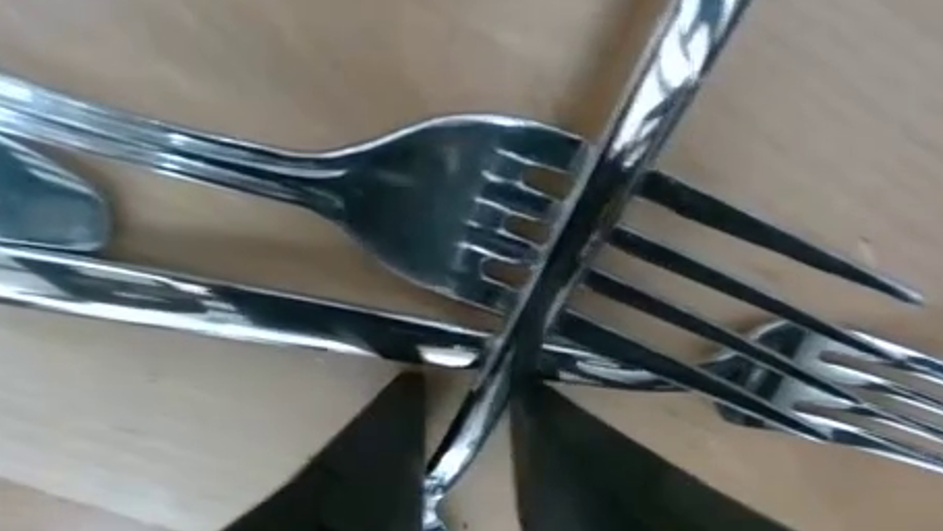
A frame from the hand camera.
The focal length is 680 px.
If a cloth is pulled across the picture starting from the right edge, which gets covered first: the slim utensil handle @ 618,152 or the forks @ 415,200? The slim utensil handle.
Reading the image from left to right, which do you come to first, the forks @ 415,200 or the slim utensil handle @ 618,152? The forks.
